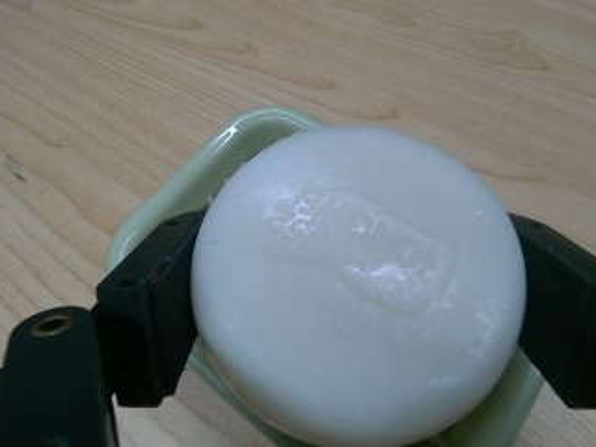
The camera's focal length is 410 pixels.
Guess how far the pale green soap dish at (228,155) is from the lens.
14.1cm
Guess how far pixel (386,246) is from the lens.
7.3cm
Guess how far pixel (257,298) is from the lens.
7.3cm
Guess how far pixel (373,112) is from the lens.
18.1cm
Guess how far pixel (304,99) is from the lens.
18.8cm
Guess how far pixel (365,174) is from the lens.
8.0cm
